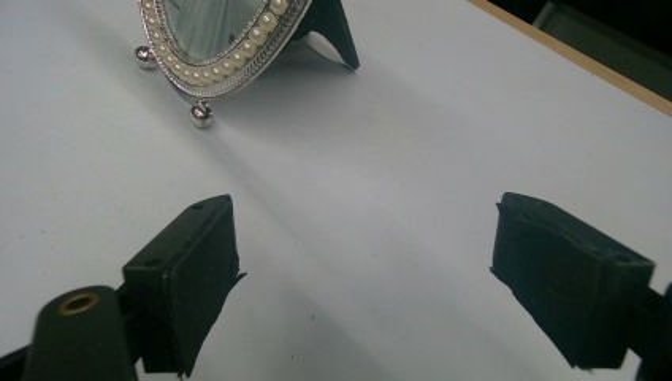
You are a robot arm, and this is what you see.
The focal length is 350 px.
Which sits in front relative to the camera, the surface at <278, 354> or the surface at <157, 29>?
=> the surface at <278, 354>
Tell which is farther away: the surface at <167, 35> or the surface at <498, 119>.
=> the surface at <498, 119>
Could you work out the distance between the surface at <167, 35> and the surface at <498, 119>?
=> 22.1 cm
How much distance lies between the surface at <278, 354> and the surface at <422, 226>, point to point?
=> 9.3 cm
Quick one: how much further out is the surface at <417, 40> than the surface at <186, 151>?
=> 12.5 cm
Please give distance of the surface at <186, 151> from the surface at <417, 40>.
=> 22.0 cm
Depth to the surface at <422, 226>, please.
=> 17.6 cm
